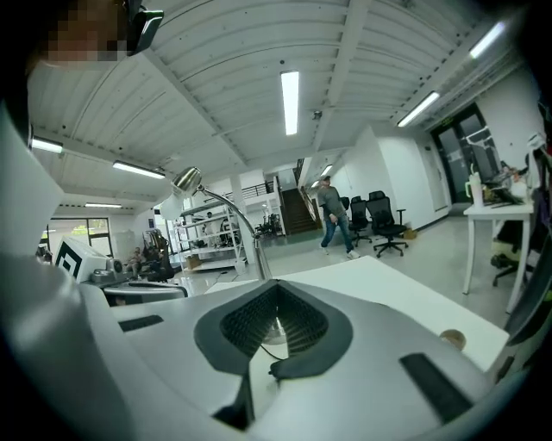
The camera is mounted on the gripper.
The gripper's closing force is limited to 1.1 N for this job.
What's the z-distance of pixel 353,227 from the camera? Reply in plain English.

Estimated at 284 centimeters.

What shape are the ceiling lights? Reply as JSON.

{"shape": "long rectangle"}

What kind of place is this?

An open office or workshop

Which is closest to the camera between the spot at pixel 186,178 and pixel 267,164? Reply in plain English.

The spot at pixel 186,178, it seems.

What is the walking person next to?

The walking person is next to black office chairs.

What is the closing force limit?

The closing force limit is 1.1 N.

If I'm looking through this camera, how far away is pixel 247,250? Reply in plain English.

I'd estimate 344 centimeters.

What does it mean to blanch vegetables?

Boil briefly, then chill in ice water

